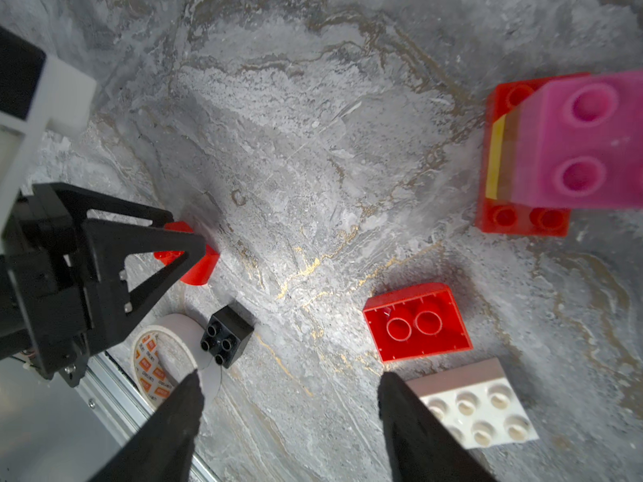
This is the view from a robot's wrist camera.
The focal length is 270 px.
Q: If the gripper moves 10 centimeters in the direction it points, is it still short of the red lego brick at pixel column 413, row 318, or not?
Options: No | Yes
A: No
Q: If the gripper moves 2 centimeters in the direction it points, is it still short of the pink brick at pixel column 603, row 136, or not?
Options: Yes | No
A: No
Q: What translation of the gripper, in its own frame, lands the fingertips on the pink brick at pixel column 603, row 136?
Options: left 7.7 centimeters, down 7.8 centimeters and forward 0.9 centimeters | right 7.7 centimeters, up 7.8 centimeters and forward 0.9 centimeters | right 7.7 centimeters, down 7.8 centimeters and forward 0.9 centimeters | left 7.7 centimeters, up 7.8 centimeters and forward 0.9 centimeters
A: right 7.7 centimeters, up 7.8 centimeters and forward 0.9 centimeters
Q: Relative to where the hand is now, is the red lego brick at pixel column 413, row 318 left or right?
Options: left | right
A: right
